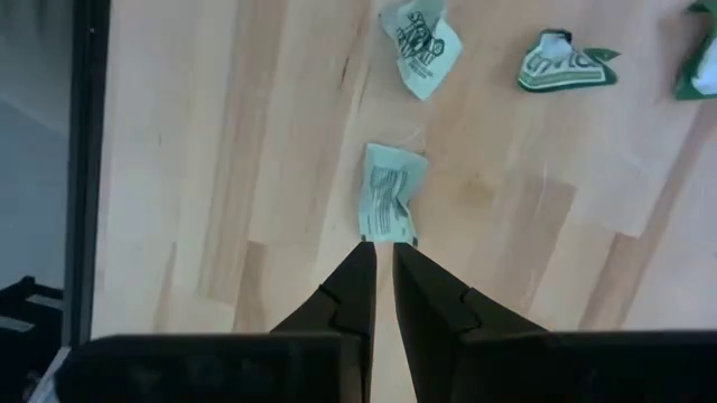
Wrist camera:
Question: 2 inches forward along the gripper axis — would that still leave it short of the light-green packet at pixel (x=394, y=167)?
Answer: yes

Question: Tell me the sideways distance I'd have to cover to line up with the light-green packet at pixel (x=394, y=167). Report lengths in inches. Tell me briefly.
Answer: Should be 0.4 inches right.

